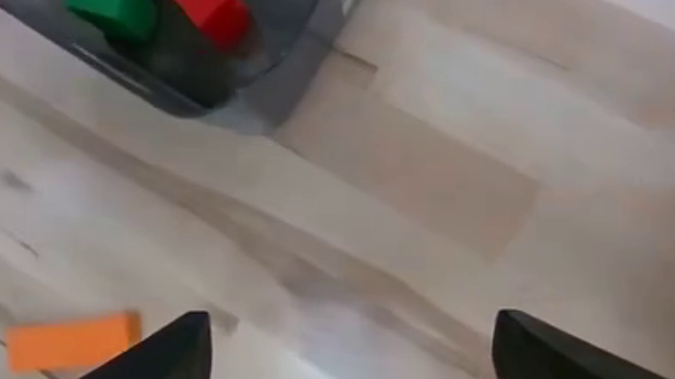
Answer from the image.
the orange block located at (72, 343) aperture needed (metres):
0.023
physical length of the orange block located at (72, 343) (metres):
0.075
